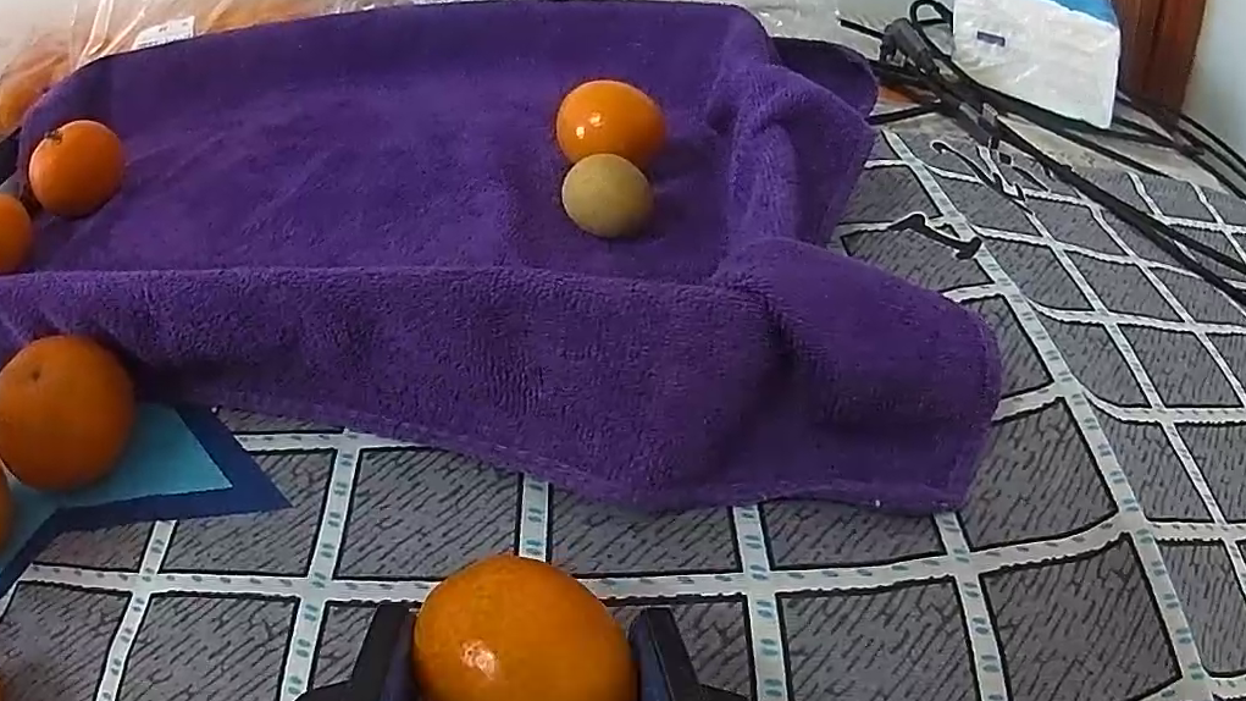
**Give your best guess for how wide the small yellow-green round fruit at 607,192 is.**
about 2.5 cm

**From the camera, how far is the purple terry towel?**
about 22.3 cm

**For this photo, is the small yellow-green round fruit at 607,192 or the oval orange fruit at 65,396 closer to the camera?**
the oval orange fruit

